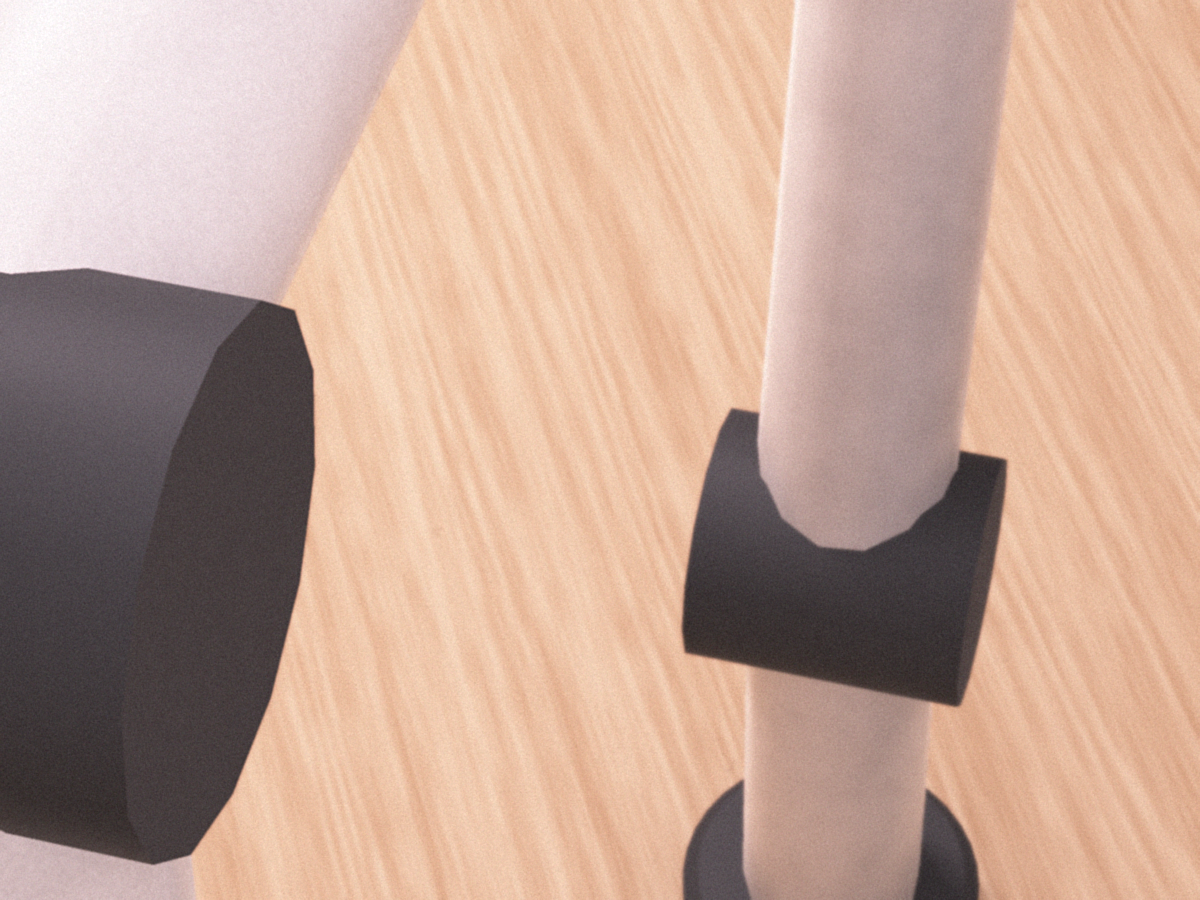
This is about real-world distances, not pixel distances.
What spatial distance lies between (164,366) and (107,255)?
0.073 ft

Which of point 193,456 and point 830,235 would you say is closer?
point 193,456

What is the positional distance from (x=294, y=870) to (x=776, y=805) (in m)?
0.161

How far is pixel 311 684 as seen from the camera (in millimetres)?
1007

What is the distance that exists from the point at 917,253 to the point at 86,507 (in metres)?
0.428

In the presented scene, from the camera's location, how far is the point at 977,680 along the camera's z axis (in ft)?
3.290

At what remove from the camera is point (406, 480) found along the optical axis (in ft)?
3.455

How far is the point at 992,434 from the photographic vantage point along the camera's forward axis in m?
1.059

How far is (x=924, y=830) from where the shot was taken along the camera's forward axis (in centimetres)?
93.0

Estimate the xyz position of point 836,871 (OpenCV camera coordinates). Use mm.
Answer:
(58, 104, 883)

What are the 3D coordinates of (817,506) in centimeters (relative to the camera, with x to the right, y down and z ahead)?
(4.8, 1.2, 78.7)

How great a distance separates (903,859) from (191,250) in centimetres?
55.2

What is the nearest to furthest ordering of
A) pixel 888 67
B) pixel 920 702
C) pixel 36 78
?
pixel 36 78, pixel 888 67, pixel 920 702

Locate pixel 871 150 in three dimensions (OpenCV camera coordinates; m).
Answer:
(0.055, -0.061, 0.732)

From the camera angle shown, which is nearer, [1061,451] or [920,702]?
[920,702]

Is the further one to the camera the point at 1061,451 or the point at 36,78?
the point at 1061,451

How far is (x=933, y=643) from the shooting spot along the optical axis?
79.1cm

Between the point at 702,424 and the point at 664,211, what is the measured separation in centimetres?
8.7

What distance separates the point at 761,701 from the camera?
84.6 cm

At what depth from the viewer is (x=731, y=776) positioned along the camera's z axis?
0.984m

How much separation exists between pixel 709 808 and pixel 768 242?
0.765 feet

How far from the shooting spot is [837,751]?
843mm

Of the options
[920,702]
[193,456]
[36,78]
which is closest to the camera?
[193,456]
